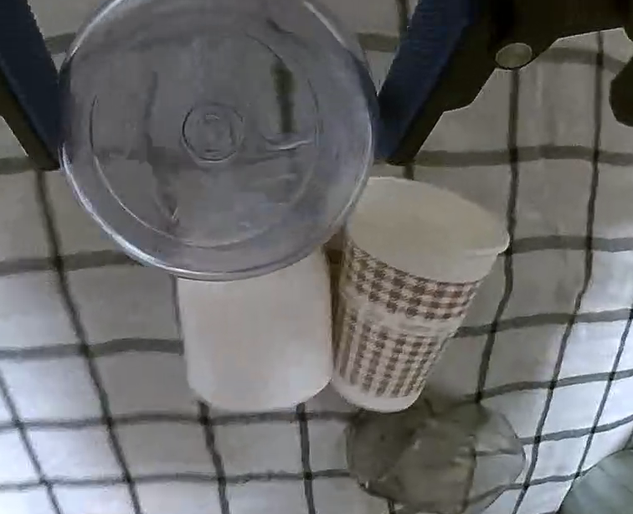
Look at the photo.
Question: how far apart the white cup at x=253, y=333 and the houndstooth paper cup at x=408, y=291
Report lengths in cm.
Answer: 6.3 cm

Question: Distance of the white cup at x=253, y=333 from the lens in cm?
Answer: 19.9 cm

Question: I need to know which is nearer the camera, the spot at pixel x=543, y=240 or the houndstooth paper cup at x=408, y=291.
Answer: The houndstooth paper cup at x=408, y=291

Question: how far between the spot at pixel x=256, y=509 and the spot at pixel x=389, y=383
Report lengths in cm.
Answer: 16.5 cm

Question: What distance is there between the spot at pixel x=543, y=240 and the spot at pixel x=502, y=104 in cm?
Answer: 8.2 cm

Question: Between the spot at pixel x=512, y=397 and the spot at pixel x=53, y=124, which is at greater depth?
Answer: The spot at pixel x=512, y=397

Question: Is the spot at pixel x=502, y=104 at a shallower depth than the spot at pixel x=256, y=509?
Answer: Yes

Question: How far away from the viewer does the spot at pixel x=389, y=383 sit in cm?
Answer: 22.5 cm

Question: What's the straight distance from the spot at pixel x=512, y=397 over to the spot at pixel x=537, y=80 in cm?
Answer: 20.0 cm

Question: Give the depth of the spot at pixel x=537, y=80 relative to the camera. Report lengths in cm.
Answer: 23.9 cm

